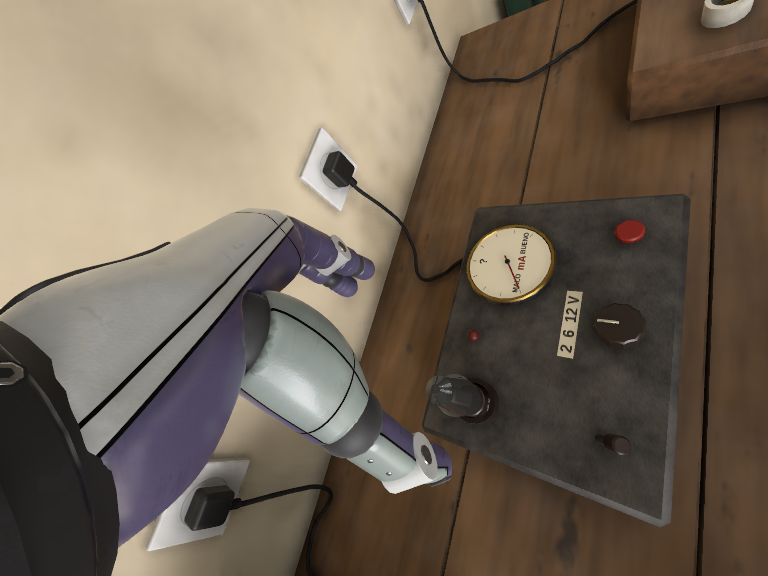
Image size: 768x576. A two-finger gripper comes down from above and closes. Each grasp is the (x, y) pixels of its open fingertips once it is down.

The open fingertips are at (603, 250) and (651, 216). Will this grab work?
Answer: Yes

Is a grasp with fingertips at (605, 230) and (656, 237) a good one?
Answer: Yes

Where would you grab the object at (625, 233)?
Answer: [[602, 236], [658, 234]]

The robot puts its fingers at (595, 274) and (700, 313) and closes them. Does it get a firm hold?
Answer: No

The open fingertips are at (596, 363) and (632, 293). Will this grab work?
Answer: Yes

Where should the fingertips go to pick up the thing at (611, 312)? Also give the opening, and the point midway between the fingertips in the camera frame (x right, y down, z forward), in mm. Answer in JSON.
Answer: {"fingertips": [[581, 325], [659, 332]], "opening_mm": 58, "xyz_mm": [217, 38, 300]}

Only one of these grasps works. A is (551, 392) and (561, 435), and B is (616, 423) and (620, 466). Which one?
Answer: B

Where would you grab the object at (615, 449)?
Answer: [[609, 420], [625, 469]]

